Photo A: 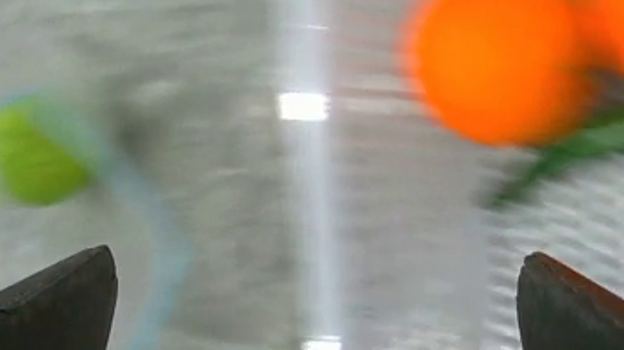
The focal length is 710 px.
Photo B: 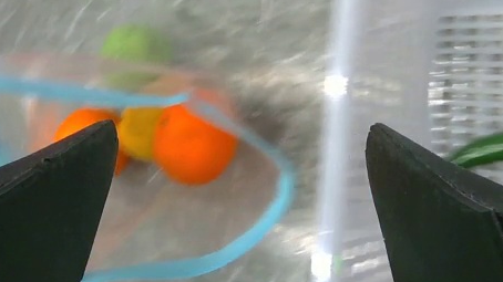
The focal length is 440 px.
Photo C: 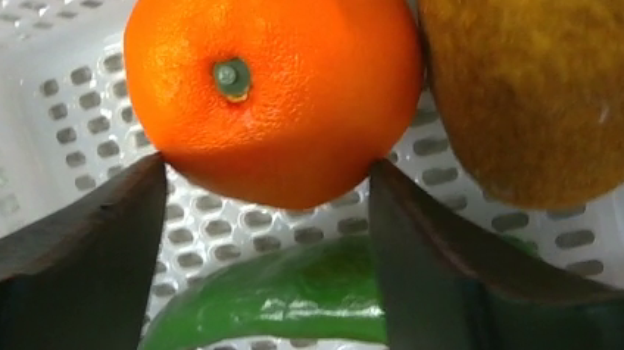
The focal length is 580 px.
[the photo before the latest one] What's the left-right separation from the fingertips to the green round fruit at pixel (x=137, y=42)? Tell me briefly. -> 0.106 m to the left, roughly.
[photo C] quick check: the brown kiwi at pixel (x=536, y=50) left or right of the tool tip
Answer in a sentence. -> The answer is right.
